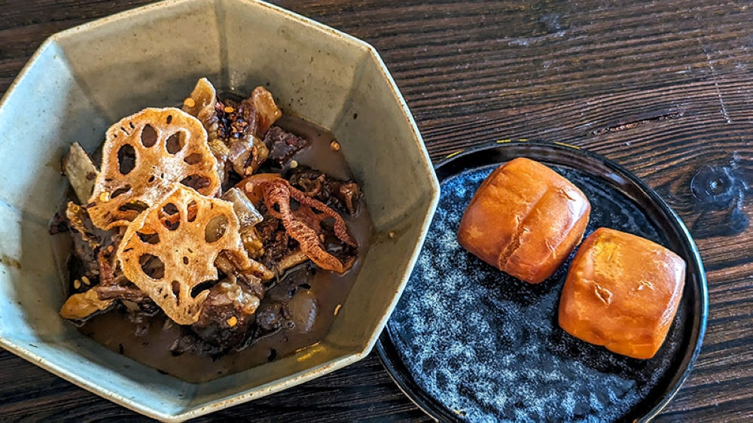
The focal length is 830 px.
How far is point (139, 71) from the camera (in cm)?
38.4
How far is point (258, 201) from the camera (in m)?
0.373
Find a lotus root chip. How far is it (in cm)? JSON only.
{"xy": [180, 250], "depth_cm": 35.0}
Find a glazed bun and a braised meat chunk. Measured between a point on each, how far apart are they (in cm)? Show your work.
Glazed bun: at (524, 220), depth ≈ 40.2 cm
Braised meat chunk: at (327, 189), depth ≈ 38.8 cm
Offset across the image ≈ 9.6 cm
Depth offset = 40.2 - 38.8 = 1.4 cm
Distance = sqrt(offset across the image^2 + depth offset^2) = sqrt(9.6^2 + 1.4^2) = 9.7 cm
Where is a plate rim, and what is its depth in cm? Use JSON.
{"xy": [672, 218], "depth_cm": 42.7}
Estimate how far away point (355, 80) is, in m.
0.383
